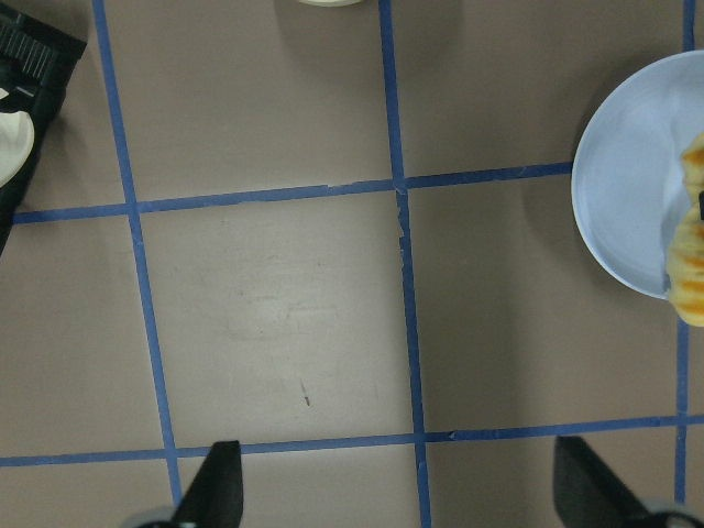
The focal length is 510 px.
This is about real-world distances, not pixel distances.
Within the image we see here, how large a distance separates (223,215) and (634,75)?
352mm

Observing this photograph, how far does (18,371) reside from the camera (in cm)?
48.8

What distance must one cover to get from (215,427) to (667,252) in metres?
0.430

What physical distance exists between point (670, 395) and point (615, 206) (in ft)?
0.603

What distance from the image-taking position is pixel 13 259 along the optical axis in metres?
0.469

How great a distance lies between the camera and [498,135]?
1.414 ft

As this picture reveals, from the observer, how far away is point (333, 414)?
1.577ft

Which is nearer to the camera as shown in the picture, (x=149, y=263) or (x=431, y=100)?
(x=431, y=100)

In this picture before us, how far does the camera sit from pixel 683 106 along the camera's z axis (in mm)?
418

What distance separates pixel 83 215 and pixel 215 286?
5.27 inches

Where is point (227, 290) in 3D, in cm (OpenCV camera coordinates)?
(-11.6, 2.3, 46.5)

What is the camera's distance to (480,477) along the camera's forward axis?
48.5cm

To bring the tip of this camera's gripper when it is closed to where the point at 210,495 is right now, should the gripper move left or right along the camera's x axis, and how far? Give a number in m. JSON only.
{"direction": "left", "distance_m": 0.045}

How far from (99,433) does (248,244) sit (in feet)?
0.790

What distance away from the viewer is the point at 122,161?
449mm

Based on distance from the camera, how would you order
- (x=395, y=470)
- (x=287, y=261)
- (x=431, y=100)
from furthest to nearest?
(x=395, y=470), (x=287, y=261), (x=431, y=100)

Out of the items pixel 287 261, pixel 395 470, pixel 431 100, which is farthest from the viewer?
pixel 395 470

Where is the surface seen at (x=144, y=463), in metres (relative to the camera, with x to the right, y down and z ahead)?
(-0.205, 0.193, 0.498)

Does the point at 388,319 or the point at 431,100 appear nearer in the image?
the point at 431,100

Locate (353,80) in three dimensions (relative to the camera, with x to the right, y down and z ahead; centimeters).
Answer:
(-0.1, -15.6, 42.9)

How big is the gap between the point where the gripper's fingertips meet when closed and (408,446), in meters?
0.344

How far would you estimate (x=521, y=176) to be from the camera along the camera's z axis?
0.436 m

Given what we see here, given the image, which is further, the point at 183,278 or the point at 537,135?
the point at 183,278

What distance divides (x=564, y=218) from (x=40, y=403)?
1.702 ft

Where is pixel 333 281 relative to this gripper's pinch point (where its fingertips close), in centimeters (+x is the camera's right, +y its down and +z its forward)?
(-3.1, -4.4, 29.9)

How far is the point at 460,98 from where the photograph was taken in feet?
1.401

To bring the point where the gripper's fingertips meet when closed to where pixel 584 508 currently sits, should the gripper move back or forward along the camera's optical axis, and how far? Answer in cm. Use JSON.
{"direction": "back", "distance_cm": 3.5}
